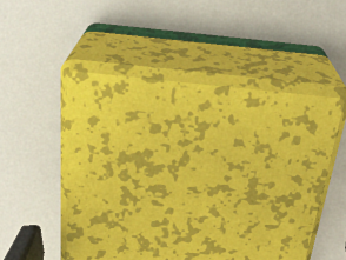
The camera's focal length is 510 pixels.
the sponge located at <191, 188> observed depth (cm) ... 12.5
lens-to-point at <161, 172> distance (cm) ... 12.3
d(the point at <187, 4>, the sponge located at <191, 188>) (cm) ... 4.8
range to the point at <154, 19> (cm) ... 13.4
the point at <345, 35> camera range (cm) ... 13.3
